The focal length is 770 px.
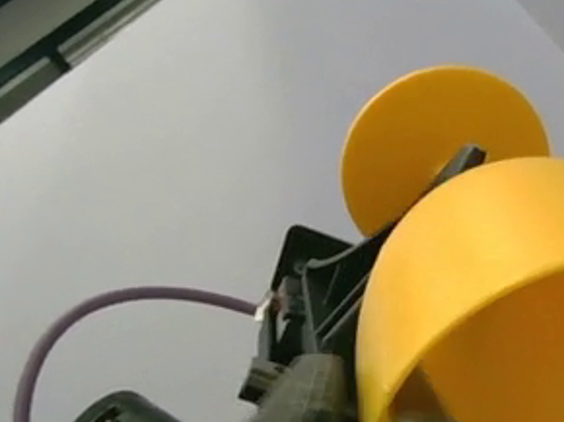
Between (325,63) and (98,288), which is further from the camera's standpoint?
(325,63)

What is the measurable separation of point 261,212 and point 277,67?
7.15 inches

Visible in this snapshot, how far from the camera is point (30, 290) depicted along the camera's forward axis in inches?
34.38

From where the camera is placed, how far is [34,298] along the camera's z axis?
0.872 meters

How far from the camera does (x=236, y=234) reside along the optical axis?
89.7 centimetres

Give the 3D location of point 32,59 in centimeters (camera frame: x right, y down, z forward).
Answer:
(-87.0, -52.9, 289.0)

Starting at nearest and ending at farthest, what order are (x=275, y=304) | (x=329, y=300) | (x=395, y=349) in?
1. (x=395, y=349)
2. (x=329, y=300)
3. (x=275, y=304)

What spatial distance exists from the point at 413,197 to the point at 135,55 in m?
0.732

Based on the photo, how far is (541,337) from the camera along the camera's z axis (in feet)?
0.492

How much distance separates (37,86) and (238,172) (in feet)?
7.056

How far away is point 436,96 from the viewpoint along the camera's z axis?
10.13 inches

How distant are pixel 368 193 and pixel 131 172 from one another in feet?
2.210

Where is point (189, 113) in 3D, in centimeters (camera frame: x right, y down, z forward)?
(-10.5, -11.2, 92.8)

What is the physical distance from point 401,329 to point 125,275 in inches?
31.06

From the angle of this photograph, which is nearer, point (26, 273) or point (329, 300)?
point (329, 300)

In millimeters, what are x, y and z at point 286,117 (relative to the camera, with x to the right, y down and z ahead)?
(8, -110, 932)

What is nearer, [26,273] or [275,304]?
[275,304]

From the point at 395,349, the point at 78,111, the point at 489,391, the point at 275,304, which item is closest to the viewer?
the point at 395,349

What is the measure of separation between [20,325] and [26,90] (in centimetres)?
215.9

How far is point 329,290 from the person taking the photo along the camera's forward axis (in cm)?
27.8

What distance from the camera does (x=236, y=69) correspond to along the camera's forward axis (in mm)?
944

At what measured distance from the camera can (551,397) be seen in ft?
0.486

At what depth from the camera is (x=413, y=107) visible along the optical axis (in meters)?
0.259
